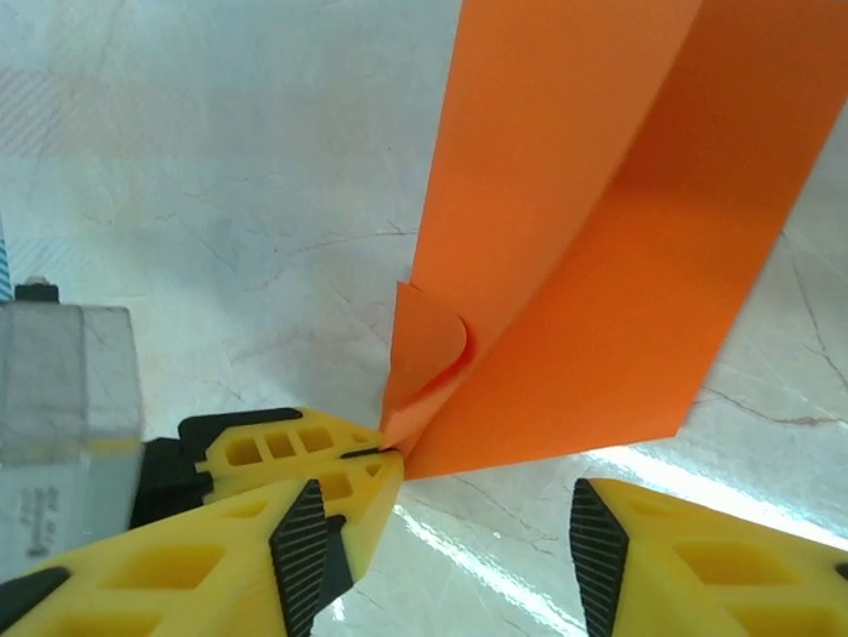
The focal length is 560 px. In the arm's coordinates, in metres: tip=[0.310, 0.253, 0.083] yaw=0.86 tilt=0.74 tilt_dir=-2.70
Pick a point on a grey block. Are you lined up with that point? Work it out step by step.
Grey block: pixel (60, 421)
Where the gripper would land if it went straight down: (624, 389)
Error right in the image ≈ -0.059 m
Error up in the image ≈ 0.011 m, ignoring height (the point only appears below the landing spot because of the viewpoint)
Image right, in the arm's axes = (cos(yaw), sin(yaw)) = (cos(0.86), sin(0.86)) = (0.652, 0.758)
Image up, in the arm's axes = (-sin(yaw), cos(yaw)) = (-0.758, 0.652)
Move = error right * image right + error up * image up = -0.059 * (0.652, 0.758) + 0.011 * (-0.758, 0.652) = (-0.047, -0.038) m
New position = tip + move = (0.310, 0.253) + (-0.047, -0.038) = (0.263, 0.215) m
Length of the move = sqrt((-0.047)^2 + (-0.038)^2) = 0.060 m
Lined up (within 0.02 m)? 0.060 >= 0.02, so no
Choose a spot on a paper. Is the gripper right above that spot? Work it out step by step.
Paper: pixel (602, 265)
Where the gripper would land if it went straight down: (624, 389)
Error right in the image ≈ -0.006 m
Error up in the image ≈ 0.032 m
Image right, in the arm's axes = (cos(yaw), sin(yaw)) = (cos(0.86), sin(0.86)) = (0.652, 0.758)
Image up, in the arm's axes = (-sin(yaw), cos(yaw)) = (-0.758, 0.652)
Move = error right * image right + error up * image up = -0.006 * (0.652, 0.758) + 0.032 * (-0.758, 0.652) = (-0.028, 0.016) m
New position = tip + move = (0.310, 0.253) + (-0.028, 0.016) = (0.282, 0.269) m
Length of the move = sqrt((-0.028)^2 + 0.016^2) = 0.032 m
Lined up (within 0.02 m)? 0.032 >= 0.02, so no
